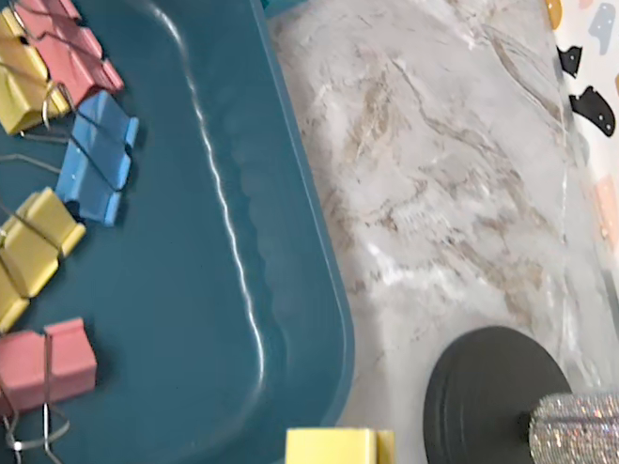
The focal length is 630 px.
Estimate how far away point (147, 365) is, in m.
0.278
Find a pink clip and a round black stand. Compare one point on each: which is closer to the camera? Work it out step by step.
Pink clip: pixel (16, 353), depth ~ 24.4 cm
Round black stand: pixel (499, 373), depth ~ 36.9 cm
Compare the depths: 24.4 < 36.9
Closer to the camera: pink clip
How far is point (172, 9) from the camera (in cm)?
33.3
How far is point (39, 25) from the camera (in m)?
0.287
